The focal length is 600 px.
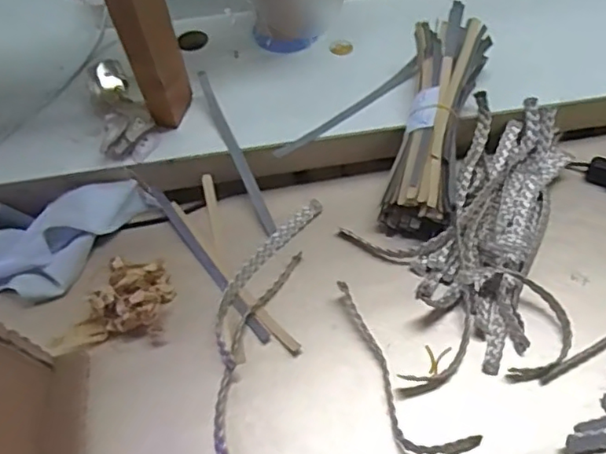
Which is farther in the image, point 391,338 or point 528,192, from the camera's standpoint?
point 528,192

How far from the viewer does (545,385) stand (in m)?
0.432

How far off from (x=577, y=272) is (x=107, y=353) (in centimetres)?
38.7

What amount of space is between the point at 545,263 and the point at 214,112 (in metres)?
0.329

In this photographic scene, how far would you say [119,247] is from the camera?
0.531 meters

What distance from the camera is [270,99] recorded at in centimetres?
58.4

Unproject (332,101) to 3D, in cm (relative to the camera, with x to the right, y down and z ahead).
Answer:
(3.1, -12.4, 59.2)

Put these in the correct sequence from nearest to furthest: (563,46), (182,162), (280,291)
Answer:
1. (280,291)
2. (182,162)
3. (563,46)

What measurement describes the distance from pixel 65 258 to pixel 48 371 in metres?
0.105

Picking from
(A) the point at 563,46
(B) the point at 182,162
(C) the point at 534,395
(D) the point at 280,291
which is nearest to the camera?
(C) the point at 534,395

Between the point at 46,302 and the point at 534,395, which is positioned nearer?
the point at 534,395

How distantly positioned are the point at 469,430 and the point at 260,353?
0.165 metres

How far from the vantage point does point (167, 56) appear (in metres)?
0.535

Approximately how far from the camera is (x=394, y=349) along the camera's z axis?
455mm

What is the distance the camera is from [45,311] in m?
0.521

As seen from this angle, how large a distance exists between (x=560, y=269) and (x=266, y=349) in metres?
0.250

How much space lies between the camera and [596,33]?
24.22 inches

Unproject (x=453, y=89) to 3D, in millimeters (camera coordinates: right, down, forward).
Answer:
(134, -122, 519)

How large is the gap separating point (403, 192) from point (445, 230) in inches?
1.89

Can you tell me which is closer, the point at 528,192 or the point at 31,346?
the point at 31,346

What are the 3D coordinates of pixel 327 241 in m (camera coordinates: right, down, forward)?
(0.023, 0.013, 0.523)

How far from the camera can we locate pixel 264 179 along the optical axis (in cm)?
54.9

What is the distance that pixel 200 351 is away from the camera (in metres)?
0.463
